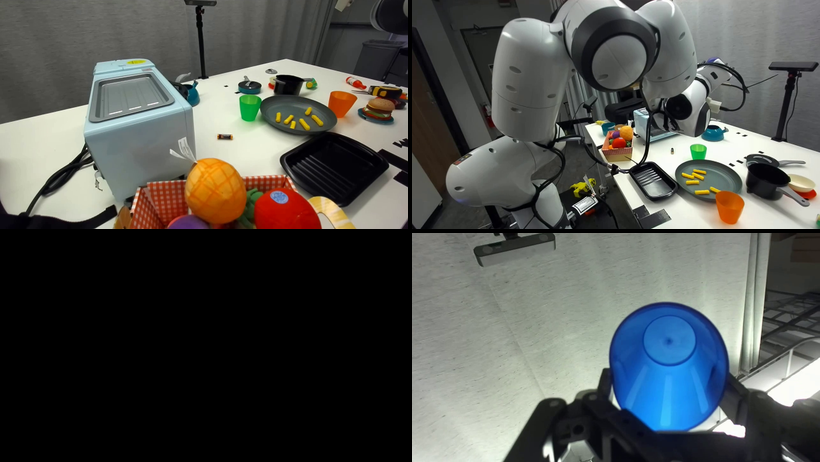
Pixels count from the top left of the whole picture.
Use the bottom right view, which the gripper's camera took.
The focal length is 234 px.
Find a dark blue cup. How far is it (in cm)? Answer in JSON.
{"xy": [668, 370], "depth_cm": 16.2}
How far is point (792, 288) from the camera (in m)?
2.772
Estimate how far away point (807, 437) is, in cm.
10.9
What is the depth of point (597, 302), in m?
1.117
